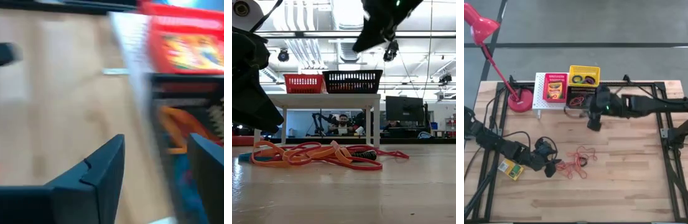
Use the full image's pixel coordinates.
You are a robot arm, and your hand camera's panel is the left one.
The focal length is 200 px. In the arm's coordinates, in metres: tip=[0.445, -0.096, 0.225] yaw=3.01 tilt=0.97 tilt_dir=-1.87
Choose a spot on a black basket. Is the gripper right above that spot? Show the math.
Black basket: pixel (204, 124)
Going straight down, the gripper lands at: (111, 210)
Offset right in the picture: about 0.088 m
Offset up in the picture: about 0.075 m
Picture right, in the arm's axes = (cos(yaw), sin(yaw)) = (cos(3.01), sin(3.01)) = (-0.991, 0.131)
Picture up, in the arm's axes = (-sin(yaw), cos(yaw)) = (-0.131, -0.991)
Move = offset right * picture right + offset up * picture up = 0.088 * (-0.991, 0.131) + 0.075 * (-0.131, -0.991) = (-0.097, -0.063) m
Target = tip + move = (0.445, -0.096) + (-0.097, -0.063) = (0.348, -0.159) m
Distance to move = sqrt((-0.097)^2 + (-0.063)^2) = 0.116 m
Lined up (within 0.02 m)? 0.116 >= 0.02, so no
